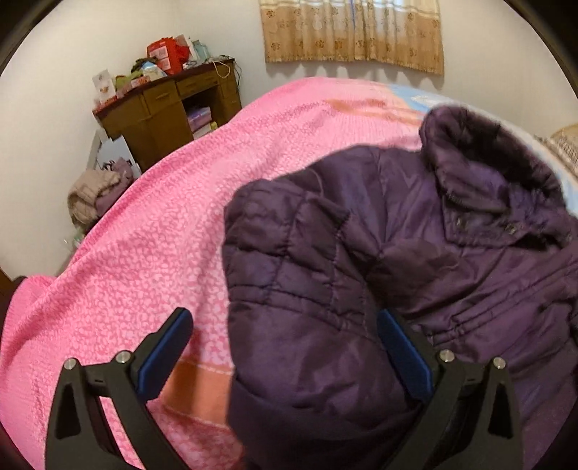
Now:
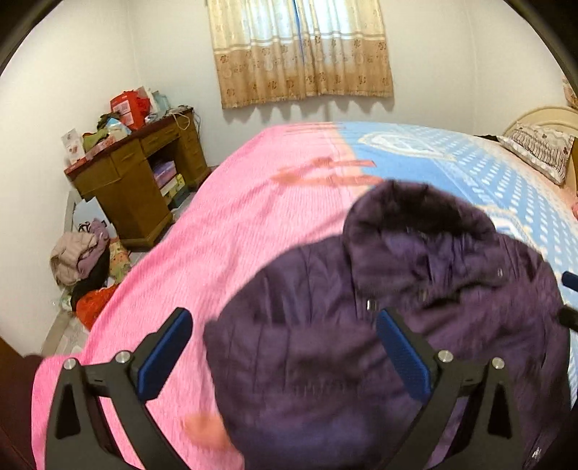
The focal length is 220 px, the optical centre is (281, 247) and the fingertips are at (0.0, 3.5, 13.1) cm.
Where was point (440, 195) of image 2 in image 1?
[512, 139]
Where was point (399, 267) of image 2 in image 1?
[486, 190]
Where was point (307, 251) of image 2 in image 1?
[376, 151]
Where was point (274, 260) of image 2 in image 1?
[333, 154]
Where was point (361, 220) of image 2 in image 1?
[443, 124]
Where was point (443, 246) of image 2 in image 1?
[514, 193]
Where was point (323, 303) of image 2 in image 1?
[401, 208]
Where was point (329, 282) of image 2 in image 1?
[408, 185]
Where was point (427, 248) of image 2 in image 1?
[506, 184]
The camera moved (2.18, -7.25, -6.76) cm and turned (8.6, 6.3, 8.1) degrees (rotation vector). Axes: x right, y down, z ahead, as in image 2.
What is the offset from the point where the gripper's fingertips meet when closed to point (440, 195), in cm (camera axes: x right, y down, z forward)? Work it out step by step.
Match in image 1: (512, 139)
Lens distortion: too large to triangulate
Depth by eye: about 24.1 cm
Right of the camera: about 21.9 cm
Down from the camera: about -7.1 cm
Offset = (right, down, depth) - fingertips = (21.9, -7.1, 24.1) - (0.0, 3.5, 13.1) = (21.9, -10.6, 11.0) cm
Would the fingertips close on that exact spot? no
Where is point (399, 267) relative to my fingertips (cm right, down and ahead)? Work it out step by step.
Match in image 1: (486, 190)
Lens distortion: too large to triangulate
Depth by eye: about 20.6 cm
Right of the camera: about 12.2 cm
Down from the camera: about 2.1 cm
Offset = (right, down, depth) - fingertips = (12.2, 2.1, 20.6) - (0.0, 3.5, 13.1) = (12.2, -1.4, 7.5) cm
Would the fingertips close on that exact spot? no
